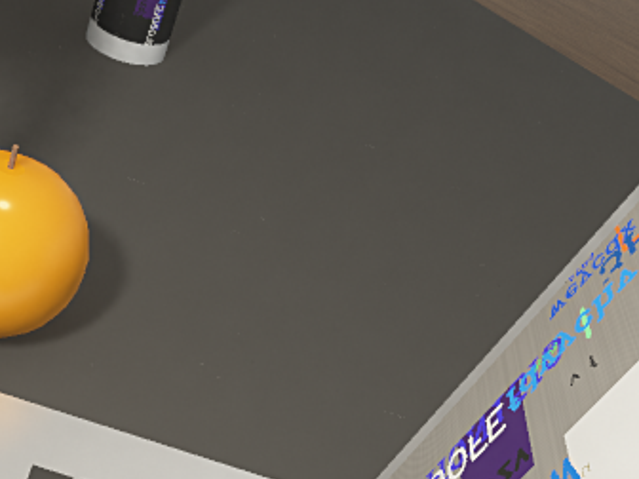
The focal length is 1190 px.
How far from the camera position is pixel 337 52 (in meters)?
0.95

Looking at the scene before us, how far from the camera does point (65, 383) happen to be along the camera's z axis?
1.634ft

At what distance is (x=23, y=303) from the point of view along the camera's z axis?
0.47m

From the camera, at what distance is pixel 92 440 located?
0.46m

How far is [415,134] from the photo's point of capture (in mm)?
867

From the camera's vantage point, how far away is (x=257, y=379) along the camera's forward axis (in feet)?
1.81

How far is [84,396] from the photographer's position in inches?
19.51
